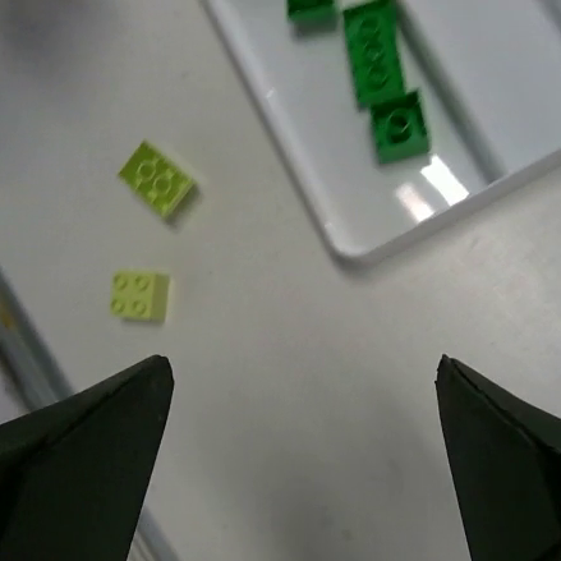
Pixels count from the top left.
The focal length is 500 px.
Prompt: If you stood behind the lens, would the small green brick at 138,290 be on your right compared to the small dark green lego at 396,118?
Response: No

Prompt: Judging by the camera image, is 'the gripper is not to the right of the small green brick at 138,290' false or true?
Response: False

Prompt: Dragging the small dark green lego at 396,118 to the right in the image: away from the centre or toward the centre?
Response: Away from the centre

